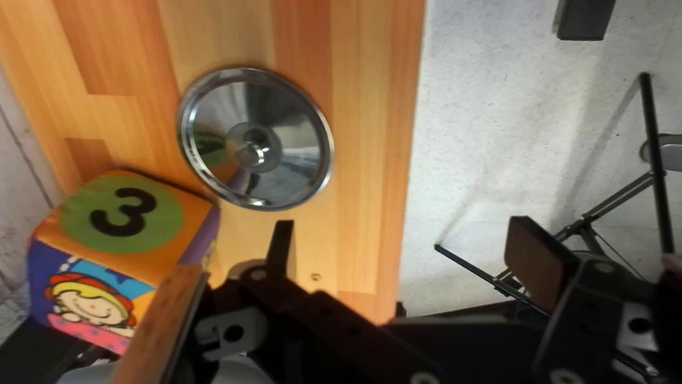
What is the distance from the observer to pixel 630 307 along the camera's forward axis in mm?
111

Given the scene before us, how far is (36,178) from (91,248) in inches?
4.30

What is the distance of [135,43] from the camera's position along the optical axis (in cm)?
21.7

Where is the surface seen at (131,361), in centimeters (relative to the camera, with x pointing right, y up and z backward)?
(-4.3, -3.5, -8.0)

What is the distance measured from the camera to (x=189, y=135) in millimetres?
240

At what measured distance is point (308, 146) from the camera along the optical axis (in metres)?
0.232

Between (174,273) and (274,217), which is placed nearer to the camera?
(174,273)

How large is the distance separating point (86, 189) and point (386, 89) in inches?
7.16

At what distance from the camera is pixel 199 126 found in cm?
23.6

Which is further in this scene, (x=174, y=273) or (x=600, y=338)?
(x=174, y=273)

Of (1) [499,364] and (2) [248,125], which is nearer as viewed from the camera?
(1) [499,364]

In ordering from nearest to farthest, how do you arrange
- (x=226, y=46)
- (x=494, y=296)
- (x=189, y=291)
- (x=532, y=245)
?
(x=189, y=291) < (x=532, y=245) < (x=226, y=46) < (x=494, y=296)

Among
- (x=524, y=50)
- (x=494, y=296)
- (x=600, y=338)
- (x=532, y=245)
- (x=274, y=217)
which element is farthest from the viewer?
(x=494, y=296)

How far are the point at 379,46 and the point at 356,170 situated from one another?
2.93 inches

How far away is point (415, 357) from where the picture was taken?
0.073 m

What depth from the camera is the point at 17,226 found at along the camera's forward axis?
0.254 m

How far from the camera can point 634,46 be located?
0.752 m

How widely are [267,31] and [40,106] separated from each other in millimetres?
162

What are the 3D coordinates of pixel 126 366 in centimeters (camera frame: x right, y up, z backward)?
(-4.3, -3.5, -7.9)

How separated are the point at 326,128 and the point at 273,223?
0.087 m

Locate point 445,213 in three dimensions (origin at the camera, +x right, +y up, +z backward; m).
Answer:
(0.276, -0.053, -1.030)

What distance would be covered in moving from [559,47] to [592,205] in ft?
1.330

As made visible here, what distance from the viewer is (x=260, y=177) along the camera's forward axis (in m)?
0.248
